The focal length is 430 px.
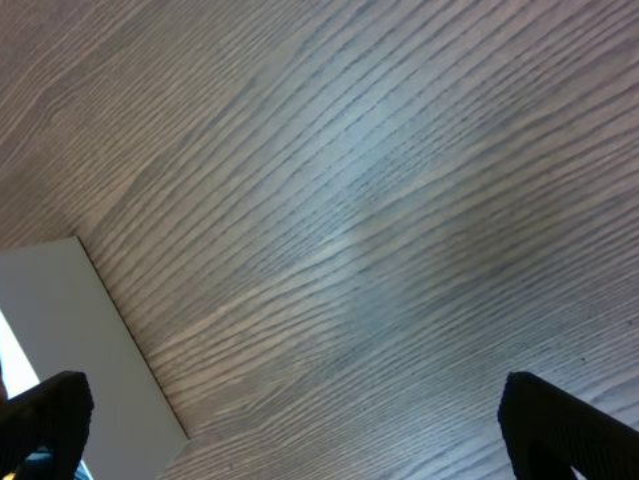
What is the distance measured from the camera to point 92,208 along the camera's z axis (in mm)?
332

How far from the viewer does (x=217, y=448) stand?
1.111 ft

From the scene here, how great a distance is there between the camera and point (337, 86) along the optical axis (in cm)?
28.0

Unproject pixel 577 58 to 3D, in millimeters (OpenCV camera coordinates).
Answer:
(144, -102, 251)

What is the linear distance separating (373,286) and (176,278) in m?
0.15

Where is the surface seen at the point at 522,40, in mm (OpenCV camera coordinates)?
(116, -115, 255)

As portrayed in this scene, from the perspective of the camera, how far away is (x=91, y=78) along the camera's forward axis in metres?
0.32

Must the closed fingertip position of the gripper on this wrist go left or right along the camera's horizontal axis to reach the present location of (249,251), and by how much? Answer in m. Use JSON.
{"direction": "left", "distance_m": 0.044}

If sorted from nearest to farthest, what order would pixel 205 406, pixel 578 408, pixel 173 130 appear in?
1. pixel 578 408
2. pixel 173 130
3. pixel 205 406

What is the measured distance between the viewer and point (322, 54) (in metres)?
0.28

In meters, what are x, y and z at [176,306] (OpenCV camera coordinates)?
(-0.111, 0.051, 0.328)

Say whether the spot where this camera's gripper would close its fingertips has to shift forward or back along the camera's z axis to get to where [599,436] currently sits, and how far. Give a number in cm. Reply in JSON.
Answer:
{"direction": "back", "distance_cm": 2.7}

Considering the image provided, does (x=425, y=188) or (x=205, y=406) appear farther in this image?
(x=205, y=406)

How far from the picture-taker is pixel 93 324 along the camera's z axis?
0.31 metres

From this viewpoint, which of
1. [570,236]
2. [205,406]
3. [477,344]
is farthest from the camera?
[205,406]

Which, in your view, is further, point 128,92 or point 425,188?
point 128,92

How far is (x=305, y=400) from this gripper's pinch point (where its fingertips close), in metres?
0.24

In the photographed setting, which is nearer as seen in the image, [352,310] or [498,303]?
[498,303]

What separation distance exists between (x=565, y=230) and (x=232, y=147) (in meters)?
0.22

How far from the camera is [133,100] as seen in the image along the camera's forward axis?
0.31 metres

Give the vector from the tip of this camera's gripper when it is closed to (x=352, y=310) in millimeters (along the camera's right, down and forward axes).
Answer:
(29, 13, 205)

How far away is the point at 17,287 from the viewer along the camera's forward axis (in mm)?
269

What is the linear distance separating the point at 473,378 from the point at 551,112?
0.17m

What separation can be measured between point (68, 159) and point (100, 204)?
4.5 centimetres

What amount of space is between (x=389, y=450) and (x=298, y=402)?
0.234 ft

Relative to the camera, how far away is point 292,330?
1.019 ft

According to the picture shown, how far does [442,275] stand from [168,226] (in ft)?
0.65
